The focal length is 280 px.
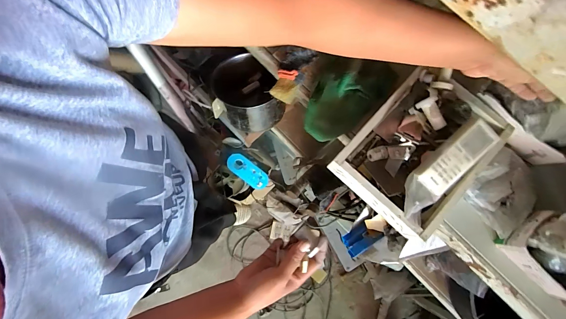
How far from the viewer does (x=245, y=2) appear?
0.748ft

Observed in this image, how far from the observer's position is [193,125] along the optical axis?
46.89 inches

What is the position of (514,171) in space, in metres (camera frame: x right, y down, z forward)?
(0.376, 0.019, 0.449)

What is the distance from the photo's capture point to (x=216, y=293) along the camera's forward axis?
1.305 ft

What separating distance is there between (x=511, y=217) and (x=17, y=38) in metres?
0.61

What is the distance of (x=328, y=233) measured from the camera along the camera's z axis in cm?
128.5

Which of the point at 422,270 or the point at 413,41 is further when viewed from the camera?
the point at 422,270

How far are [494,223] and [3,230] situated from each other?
1.936 feet

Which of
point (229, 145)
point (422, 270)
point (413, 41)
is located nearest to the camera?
point (413, 41)

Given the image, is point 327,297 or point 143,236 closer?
point 143,236

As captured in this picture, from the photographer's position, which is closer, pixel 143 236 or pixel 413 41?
pixel 143 236

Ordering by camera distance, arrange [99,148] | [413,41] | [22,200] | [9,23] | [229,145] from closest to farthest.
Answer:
[9,23], [22,200], [99,148], [413,41], [229,145]

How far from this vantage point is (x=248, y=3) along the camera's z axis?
0.23 m

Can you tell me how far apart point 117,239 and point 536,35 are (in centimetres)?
34.3

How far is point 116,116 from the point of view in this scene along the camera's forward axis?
0.732 ft

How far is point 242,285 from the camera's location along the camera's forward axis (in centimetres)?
39.1

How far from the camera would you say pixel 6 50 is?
0.467ft

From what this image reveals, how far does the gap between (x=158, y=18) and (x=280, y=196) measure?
1.14 metres

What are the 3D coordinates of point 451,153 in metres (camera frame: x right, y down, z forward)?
(0.245, -0.008, 0.402)

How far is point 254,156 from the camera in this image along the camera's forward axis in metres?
1.18

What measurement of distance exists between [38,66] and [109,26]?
49 mm

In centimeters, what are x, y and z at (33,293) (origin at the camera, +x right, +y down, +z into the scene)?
(-14.8, 8.0, 16.4)

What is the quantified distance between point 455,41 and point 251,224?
1.19 meters
